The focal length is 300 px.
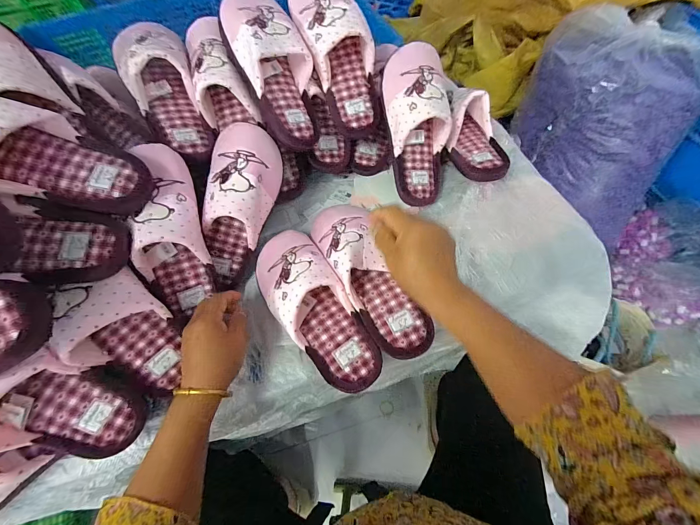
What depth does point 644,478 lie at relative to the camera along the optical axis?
214mm

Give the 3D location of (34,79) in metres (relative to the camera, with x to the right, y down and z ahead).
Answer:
(-0.382, -0.222, 0.361)

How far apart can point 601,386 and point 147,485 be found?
42.2cm

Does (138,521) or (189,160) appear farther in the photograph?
(189,160)

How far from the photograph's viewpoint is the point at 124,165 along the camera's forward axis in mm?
363

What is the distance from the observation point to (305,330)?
41.0 centimetres

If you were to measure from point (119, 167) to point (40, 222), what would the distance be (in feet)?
0.332

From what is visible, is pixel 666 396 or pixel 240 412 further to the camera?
pixel 666 396

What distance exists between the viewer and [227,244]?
0.462 m

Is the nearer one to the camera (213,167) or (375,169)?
(213,167)

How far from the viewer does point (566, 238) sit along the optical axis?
1.505 ft

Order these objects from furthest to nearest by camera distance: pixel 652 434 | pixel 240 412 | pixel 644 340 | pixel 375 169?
pixel 644 340, pixel 375 169, pixel 240 412, pixel 652 434

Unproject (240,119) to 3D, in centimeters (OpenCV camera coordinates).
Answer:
(-17.8, -23.2, 48.3)

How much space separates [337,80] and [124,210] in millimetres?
370

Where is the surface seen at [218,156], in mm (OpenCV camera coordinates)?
(-190, -153, 430)

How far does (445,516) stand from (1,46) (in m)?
0.700

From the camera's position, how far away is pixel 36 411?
1.056 ft

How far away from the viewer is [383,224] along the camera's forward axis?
1.141ft

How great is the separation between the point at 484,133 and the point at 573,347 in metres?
0.457

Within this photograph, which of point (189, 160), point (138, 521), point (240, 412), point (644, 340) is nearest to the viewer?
point (138, 521)

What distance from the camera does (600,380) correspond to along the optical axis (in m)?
0.259

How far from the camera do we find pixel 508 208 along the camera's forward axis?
0.475m

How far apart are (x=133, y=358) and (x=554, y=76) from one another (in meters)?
1.116
